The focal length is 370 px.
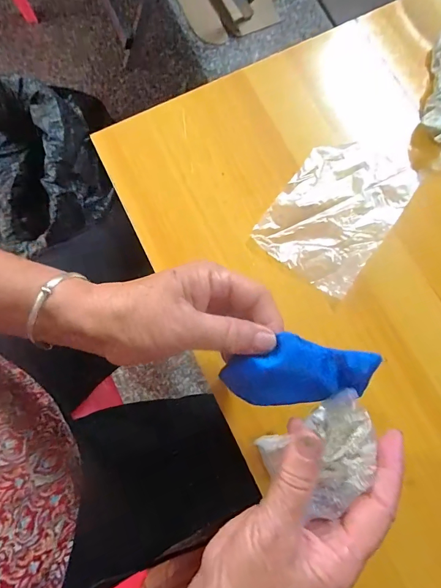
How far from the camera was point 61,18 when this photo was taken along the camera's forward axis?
1049 mm

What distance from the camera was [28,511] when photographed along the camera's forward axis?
0.958 ft

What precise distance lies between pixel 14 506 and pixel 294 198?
13.22 inches

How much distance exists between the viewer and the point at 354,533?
0.683 feet

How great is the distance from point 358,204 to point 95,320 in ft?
0.841

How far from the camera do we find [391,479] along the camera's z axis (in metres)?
0.219

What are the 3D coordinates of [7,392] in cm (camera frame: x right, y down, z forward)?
(-19.1, 8.8, 33.5)

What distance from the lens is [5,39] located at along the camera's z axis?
1037 mm

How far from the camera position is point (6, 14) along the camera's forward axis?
1.038 m

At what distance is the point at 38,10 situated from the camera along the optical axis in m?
1.055

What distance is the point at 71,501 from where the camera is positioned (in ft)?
1.115

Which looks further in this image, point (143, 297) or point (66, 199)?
point (66, 199)

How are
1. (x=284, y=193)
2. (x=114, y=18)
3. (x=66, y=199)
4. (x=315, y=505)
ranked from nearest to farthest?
(x=315, y=505) < (x=284, y=193) < (x=66, y=199) < (x=114, y=18)

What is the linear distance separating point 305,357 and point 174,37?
3.524ft

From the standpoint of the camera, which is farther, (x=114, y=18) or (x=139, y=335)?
(x=114, y=18)

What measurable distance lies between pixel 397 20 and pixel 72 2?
3.438ft

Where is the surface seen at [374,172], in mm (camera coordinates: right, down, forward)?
(146, -115, 353)

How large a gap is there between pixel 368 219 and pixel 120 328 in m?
0.245

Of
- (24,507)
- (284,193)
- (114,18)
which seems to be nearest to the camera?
(24,507)

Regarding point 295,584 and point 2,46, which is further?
point 2,46

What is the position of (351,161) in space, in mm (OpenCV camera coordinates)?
(124, -126, 355)

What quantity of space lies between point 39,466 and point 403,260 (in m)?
0.366

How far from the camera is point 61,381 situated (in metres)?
0.436
